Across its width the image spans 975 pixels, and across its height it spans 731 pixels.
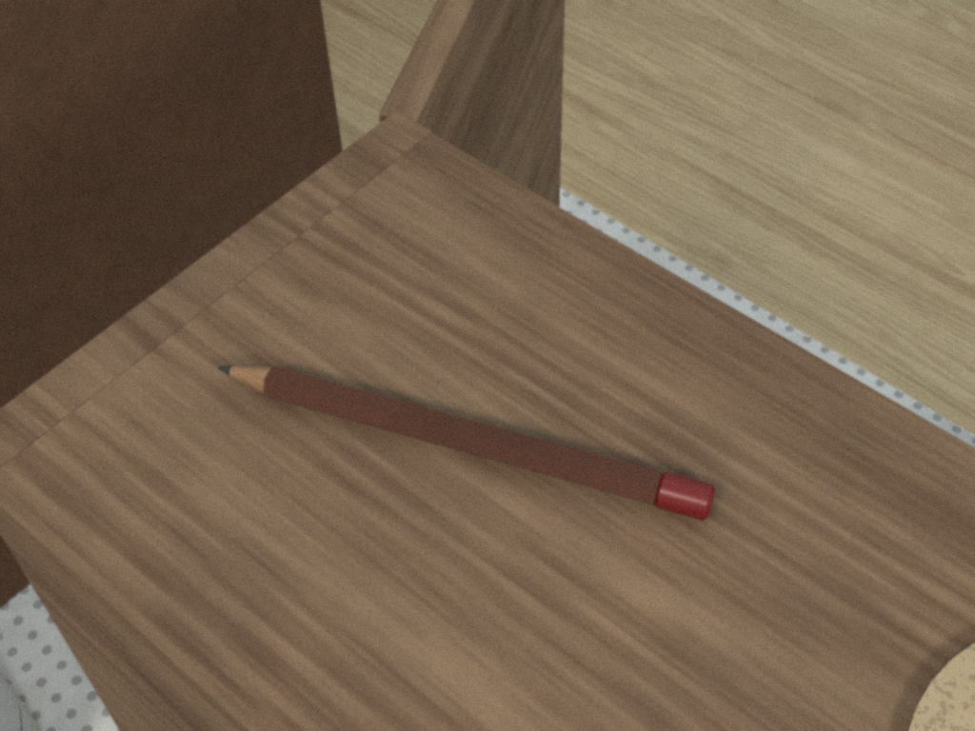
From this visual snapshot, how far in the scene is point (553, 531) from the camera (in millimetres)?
358

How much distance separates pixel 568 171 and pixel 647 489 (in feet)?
4.946

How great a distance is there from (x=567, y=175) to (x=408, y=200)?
1.410 meters

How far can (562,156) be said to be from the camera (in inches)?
72.83

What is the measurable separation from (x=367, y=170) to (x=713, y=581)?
0.187 metres

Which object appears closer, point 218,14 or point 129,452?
point 129,452

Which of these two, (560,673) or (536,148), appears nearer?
(560,673)

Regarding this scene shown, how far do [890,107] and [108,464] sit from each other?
1.717m

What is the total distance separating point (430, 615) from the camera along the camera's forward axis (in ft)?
1.126

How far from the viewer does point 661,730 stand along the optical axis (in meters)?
0.322

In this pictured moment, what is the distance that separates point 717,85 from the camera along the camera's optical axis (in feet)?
6.352

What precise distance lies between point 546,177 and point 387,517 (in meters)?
0.401

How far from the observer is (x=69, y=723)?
0.654 m

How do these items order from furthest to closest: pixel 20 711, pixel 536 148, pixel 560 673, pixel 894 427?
pixel 536 148 → pixel 20 711 → pixel 894 427 → pixel 560 673

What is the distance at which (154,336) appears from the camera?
404mm

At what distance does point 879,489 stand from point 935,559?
0.080 feet

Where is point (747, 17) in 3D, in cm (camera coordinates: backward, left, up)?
(-203.2, -40.1, 53.6)

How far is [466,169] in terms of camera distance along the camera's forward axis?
44.6 centimetres

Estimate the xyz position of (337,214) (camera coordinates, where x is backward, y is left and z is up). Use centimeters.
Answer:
(-43.5, 4.9, 5.0)

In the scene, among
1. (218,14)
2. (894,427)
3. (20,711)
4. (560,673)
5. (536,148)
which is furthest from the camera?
(218,14)

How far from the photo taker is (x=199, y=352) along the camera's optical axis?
40.0 cm

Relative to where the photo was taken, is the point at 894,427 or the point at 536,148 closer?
the point at 894,427

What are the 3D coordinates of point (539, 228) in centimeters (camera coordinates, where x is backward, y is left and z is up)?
(-42.8, -1.7, 4.4)
